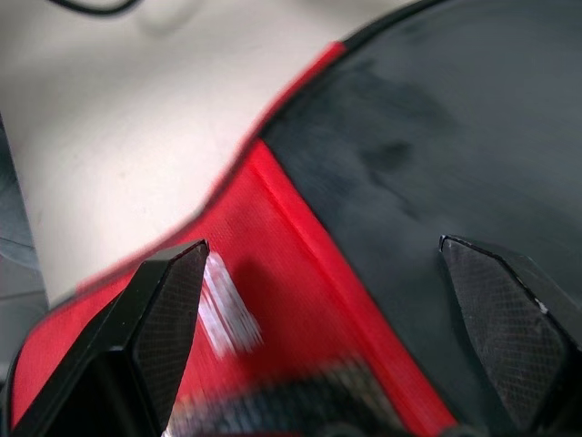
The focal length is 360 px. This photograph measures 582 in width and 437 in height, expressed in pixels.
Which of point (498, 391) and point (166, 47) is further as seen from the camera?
point (166, 47)

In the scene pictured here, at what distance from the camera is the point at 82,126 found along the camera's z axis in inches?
7.34

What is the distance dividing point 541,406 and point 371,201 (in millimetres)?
69

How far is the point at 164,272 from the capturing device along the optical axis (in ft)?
0.24

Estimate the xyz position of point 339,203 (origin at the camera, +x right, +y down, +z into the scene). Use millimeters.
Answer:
(18, -5, 121)

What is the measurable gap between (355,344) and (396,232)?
0.04m

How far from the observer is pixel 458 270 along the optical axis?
0.09 meters

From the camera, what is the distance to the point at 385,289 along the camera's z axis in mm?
105

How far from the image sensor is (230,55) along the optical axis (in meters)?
0.17

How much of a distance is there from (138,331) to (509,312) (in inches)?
2.82

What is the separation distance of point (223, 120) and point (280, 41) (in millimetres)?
48

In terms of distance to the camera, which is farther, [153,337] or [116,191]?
[116,191]

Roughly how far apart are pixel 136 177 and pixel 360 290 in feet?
0.37

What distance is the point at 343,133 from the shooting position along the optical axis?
0.13m

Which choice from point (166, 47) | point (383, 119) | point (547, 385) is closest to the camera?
point (547, 385)

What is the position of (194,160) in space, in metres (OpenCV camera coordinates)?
(-0.040, -0.025, 0.154)

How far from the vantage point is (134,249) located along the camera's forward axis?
5.69 inches

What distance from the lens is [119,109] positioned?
183mm

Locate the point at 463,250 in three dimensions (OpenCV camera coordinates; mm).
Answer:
(45, 8, 90)

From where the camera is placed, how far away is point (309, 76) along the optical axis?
0.492ft

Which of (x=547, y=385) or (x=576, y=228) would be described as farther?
(x=576, y=228)

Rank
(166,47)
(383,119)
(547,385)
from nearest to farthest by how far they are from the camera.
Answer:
(547,385), (383,119), (166,47)

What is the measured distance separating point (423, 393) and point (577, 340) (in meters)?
0.04
